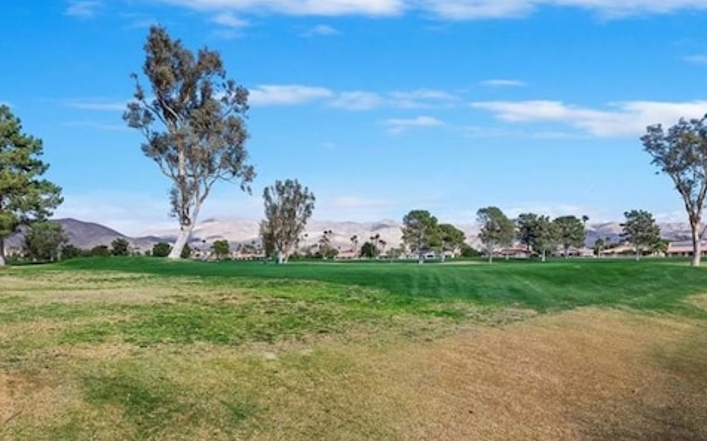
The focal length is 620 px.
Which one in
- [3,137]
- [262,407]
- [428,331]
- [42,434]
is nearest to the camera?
[42,434]

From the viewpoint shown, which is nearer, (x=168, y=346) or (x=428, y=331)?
(x=168, y=346)

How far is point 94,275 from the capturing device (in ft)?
93.9

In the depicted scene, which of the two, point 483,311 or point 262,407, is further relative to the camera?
point 483,311

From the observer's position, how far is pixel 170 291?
1968 cm

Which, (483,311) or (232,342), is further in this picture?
(483,311)

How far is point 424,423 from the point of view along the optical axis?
751 cm

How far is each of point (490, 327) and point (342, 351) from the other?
16.4 ft

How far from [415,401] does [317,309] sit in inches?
300

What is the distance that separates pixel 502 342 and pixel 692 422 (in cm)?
471

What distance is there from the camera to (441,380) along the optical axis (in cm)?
940

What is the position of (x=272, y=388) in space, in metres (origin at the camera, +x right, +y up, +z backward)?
(-1.09, -2.24, -8.29)

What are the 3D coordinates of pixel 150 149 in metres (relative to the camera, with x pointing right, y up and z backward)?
(-17.99, 6.31, -54.46)

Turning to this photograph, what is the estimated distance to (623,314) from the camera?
18384 mm

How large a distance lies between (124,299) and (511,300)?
38.6 feet

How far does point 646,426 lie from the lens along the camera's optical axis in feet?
26.3

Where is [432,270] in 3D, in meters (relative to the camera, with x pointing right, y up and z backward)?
(4.33, -2.77, -34.39)

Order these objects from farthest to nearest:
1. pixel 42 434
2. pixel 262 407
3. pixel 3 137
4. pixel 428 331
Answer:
pixel 3 137
pixel 428 331
pixel 262 407
pixel 42 434

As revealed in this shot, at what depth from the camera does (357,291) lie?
67.5 ft

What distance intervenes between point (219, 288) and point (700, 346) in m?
14.0

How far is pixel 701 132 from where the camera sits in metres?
54.4

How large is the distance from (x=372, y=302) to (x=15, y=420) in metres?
12.3

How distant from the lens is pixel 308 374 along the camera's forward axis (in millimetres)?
9068
